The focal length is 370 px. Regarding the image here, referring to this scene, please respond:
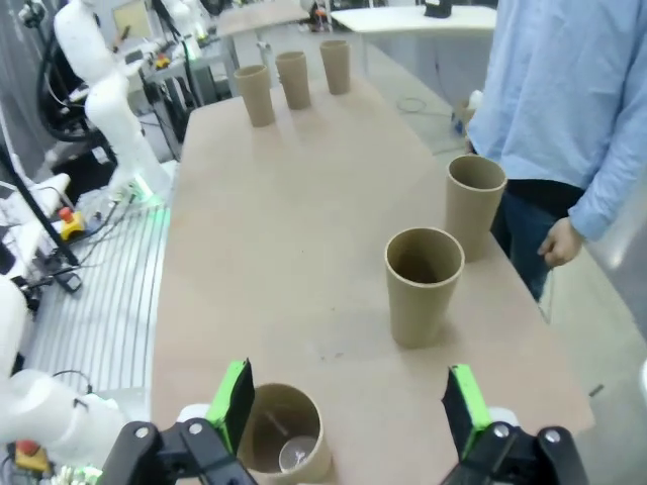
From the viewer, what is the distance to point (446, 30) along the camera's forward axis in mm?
1595

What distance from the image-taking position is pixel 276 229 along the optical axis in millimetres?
671

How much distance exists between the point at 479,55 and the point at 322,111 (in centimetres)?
268.0

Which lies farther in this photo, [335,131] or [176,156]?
[176,156]

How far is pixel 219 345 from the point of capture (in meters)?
0.524

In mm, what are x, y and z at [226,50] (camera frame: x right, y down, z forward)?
(-648, -1413, 2129)

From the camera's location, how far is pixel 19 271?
768mm

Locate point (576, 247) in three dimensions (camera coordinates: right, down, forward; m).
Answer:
(0.504, -0.021, 0.594)

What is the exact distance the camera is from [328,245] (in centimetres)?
63.1

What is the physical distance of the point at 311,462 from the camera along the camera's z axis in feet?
0.878

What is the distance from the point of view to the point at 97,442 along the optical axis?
0.447 meters

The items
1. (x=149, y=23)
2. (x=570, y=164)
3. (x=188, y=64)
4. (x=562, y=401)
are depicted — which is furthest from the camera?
(x=149, y=23)

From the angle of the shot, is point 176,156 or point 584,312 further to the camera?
point 176,156

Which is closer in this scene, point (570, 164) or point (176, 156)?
point (570, 164)

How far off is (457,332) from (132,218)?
94.8 cm

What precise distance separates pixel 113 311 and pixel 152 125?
212.5 cm

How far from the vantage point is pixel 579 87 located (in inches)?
17.97

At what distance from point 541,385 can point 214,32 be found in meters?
3.172

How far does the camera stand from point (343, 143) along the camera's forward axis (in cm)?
84.1

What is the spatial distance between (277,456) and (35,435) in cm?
35.0

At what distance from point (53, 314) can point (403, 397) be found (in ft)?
2.963

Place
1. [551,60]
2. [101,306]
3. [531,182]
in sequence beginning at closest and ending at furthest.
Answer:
[551,60] < [531,182] < [101,306]

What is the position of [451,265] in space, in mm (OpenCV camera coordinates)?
(151, 9, 406)
